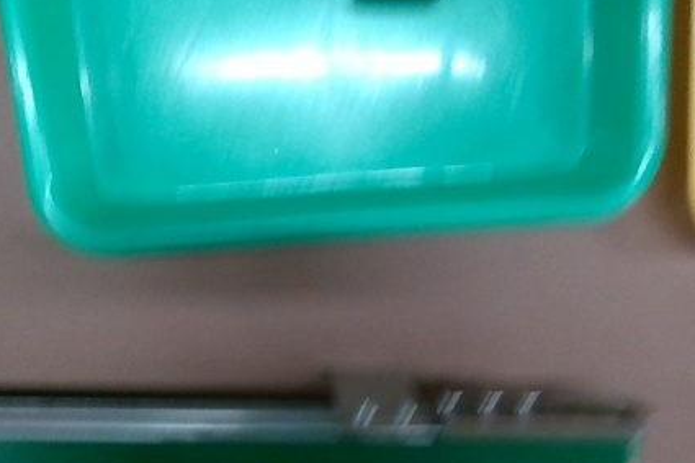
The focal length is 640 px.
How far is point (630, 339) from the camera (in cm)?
29.1
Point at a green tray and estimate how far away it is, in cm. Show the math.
Position in the image: (211, 94)
Opposite edges: (12, 81), (666, 81)
Span in the image = 666 − 12 = 654 px
Physical span ≈ 25.2 cm
Depth = focal length × physical span / span in the image = 640 × 25.2 / 654 = 24.7 cm
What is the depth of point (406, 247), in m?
0.281
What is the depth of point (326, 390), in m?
0.295
